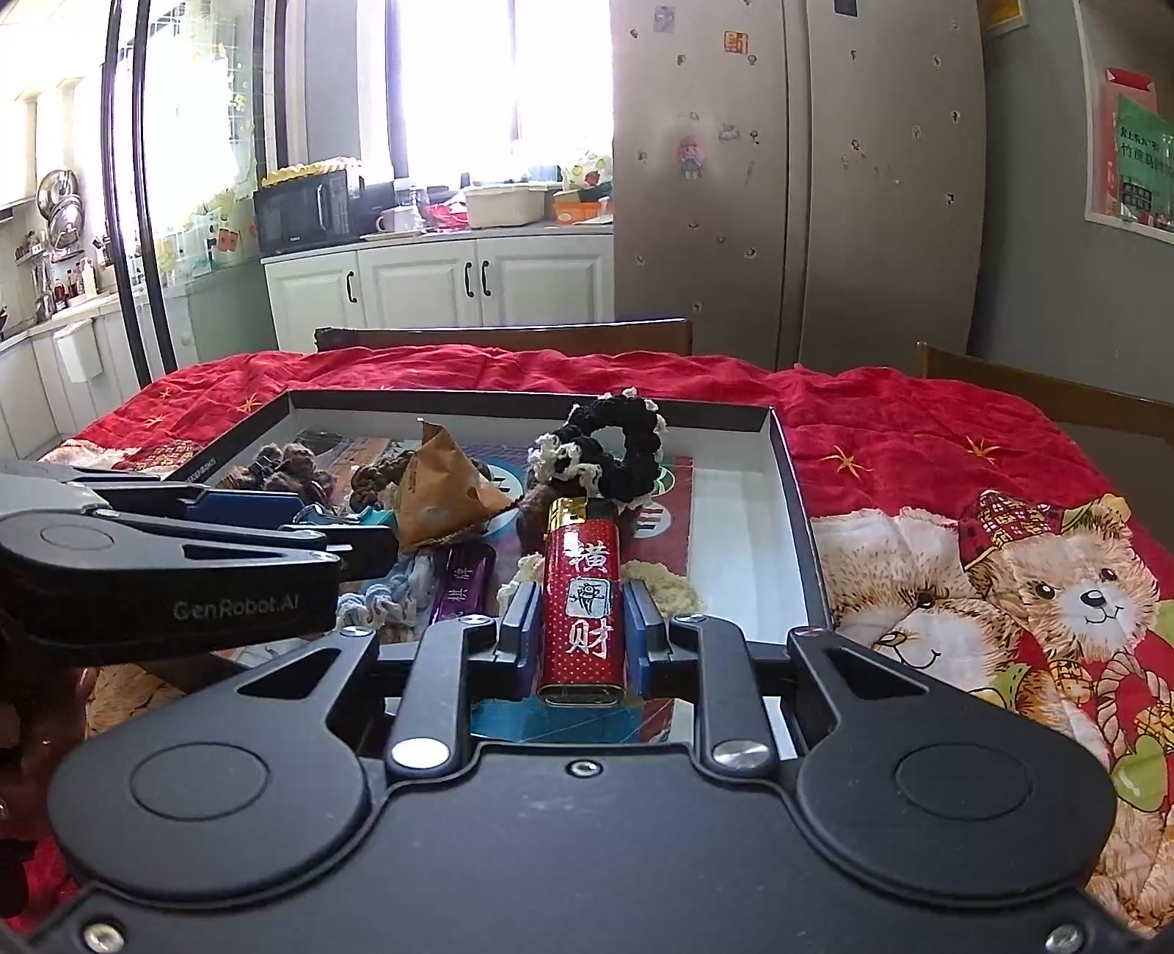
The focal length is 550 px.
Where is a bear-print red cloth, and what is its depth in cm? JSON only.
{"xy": [882, 439], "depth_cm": 32.9}
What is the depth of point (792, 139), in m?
0.990
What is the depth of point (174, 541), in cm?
9.8
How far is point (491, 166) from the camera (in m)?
1.853
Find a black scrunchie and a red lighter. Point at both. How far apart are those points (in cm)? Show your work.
Black scrunchie: pixel (625, 481), depth ≈ 20.7 cm
Red lighter: pixel (580, 588), depth ≈ 13.8 cm
Gap across the image ≈ 3.0 cm
Depth gap = 20.7 − 13.8 = 6.9 cm
Straight-line distance = √(gap across the image² + depth gap²) = √(3.0² + 6.9²) = 7.5 cm
